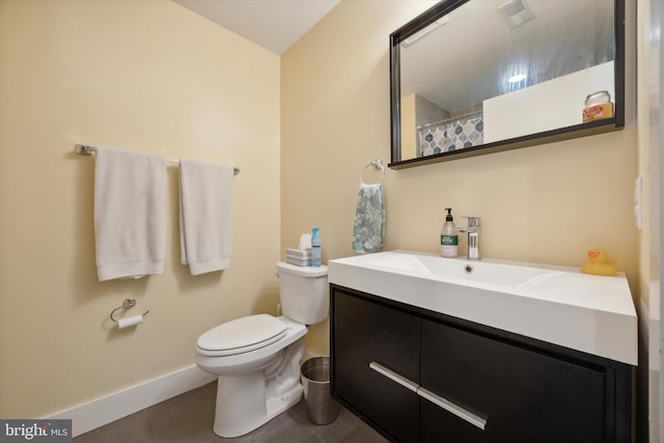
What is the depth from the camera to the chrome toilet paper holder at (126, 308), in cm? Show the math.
Edges: (109, 317), (149, 310)
Real size across the line of sight ≈ 21.6 cm
Size in pixels = √((149 - 109)² + (317 - 310)²) = 41 px
Focal length ≈ 250 px
Depth = focal length × real size / size in pixels = 250 × 21.6 / 41 = 131.7 cm
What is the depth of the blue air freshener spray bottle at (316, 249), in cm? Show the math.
Edges: (316, 226), (316, 266)
Real size across the line of sight ≈ 23.2 cm
Size in pixels = 266 - 226 = 40 px
Depth = focal length × real size / size in pixels = 250 × 23.2 / 40 = 145.0 cm
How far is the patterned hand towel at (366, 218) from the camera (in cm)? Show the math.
Edges: (373, 183), (366, 253)
Real size across the line of sight ≈ 35.5 cm
Size in pixels = √((373 - 366)² + (253 - 183)²) = 70 px
Depth = focal length × real size / size in pixels = 250 × 35.5 / 70 = 126.8 cm
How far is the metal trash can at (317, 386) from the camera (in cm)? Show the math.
Edges: (311, 357), (326, 425)
Real size across the line of sight ≈ 33.9 cm
Size in pixels = √((326 - 311)² + (425 - 357)²) = 70 px
Depth = focal length × real size / size in pixels = 250 × 33.9 / 70 = 121.1 cm
